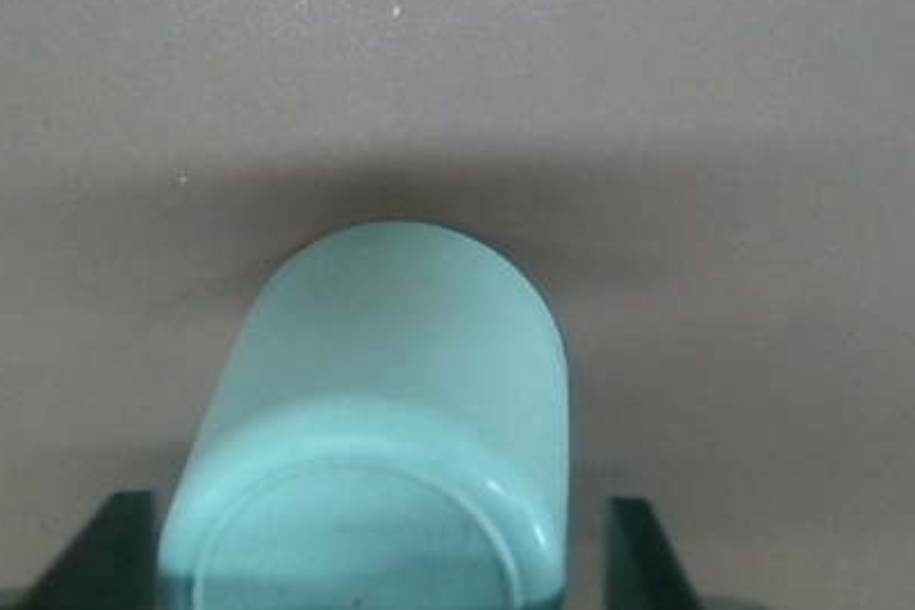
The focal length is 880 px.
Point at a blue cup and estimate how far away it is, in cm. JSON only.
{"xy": [363, 547], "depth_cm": 11.5}
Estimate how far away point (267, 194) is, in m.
0.190
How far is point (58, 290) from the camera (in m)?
0.194
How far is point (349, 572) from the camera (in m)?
0.116
